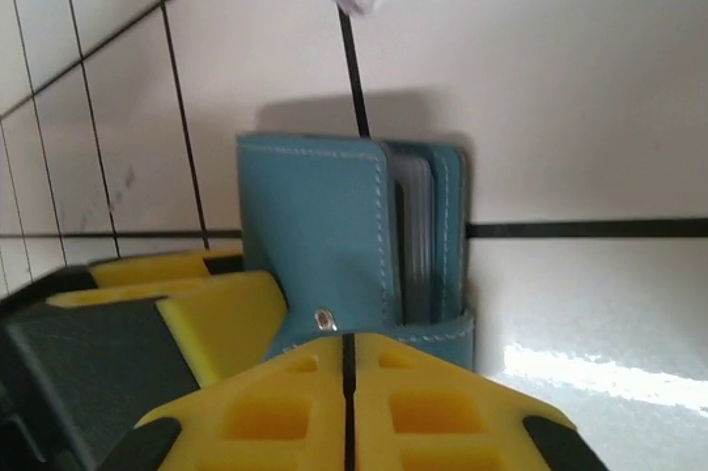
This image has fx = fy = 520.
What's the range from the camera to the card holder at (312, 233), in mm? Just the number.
143

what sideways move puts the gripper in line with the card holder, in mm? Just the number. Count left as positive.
+10

